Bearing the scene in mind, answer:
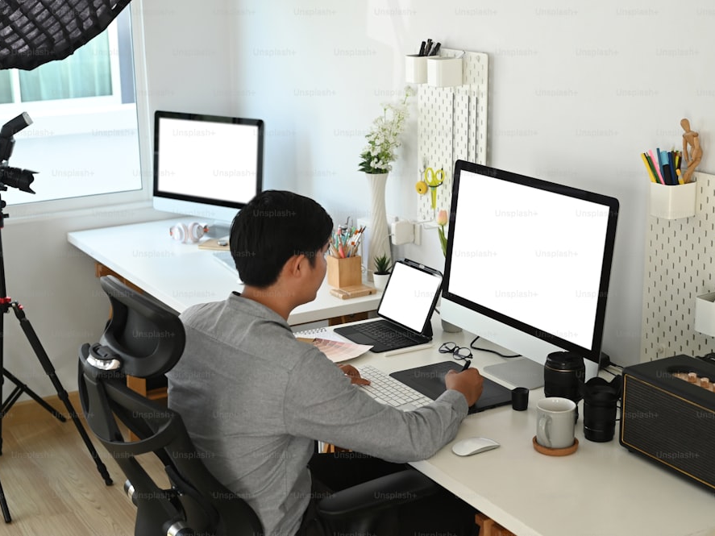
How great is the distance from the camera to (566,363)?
1.98m

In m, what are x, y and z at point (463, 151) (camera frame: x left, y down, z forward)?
(-0.30, -0.33, 2.66)

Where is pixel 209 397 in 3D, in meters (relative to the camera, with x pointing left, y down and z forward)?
(0.28, 0.24, 1.73)

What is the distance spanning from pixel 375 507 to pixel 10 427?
2.46 m

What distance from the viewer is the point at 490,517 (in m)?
1.63

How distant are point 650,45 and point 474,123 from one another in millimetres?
641

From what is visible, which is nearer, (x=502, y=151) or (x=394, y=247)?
(x=502, y=151)

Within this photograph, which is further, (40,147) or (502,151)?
(40,147)

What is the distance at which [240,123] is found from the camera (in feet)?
11.2

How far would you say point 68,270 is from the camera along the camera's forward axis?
3.75 m

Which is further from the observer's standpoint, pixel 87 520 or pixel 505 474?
pixel 87 520

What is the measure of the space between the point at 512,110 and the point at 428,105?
372mm

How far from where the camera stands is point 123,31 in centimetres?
378

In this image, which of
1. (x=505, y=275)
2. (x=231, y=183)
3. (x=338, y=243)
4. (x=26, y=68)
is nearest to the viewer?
(x=26, y=68)

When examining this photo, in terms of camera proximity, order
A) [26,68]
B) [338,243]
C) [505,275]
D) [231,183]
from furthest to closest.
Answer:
1. [231,183]
2. [338,243]
3. [505,275]
4. [26,68]

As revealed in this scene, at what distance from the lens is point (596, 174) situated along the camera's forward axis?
2249 mm

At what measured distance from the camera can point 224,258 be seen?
325 cm

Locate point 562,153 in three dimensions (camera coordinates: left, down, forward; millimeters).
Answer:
(-519, -290, 2339)

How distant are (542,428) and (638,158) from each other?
0.71 metres

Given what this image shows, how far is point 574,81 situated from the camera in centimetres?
226

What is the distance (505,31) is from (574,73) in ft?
0.91

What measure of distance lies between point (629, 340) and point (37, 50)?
1.48 metres

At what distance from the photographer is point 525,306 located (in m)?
2.16
